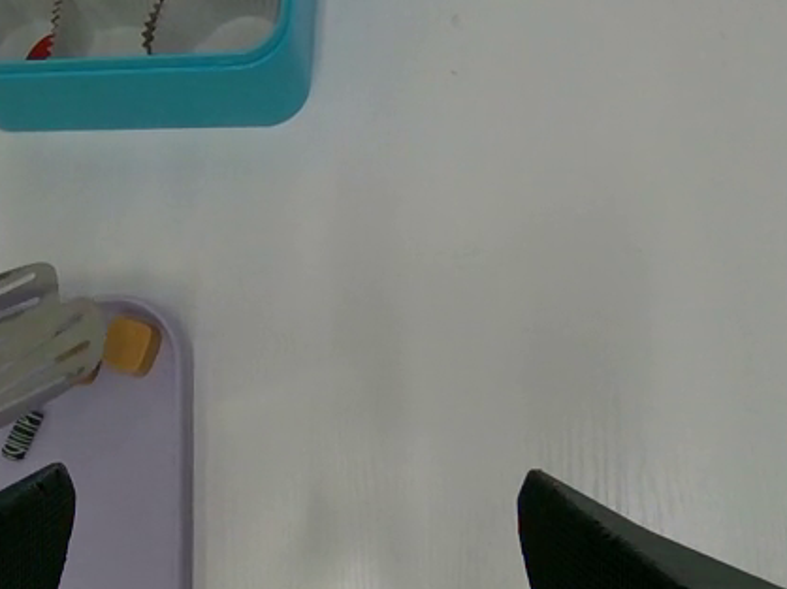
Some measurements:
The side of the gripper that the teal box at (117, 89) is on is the left.
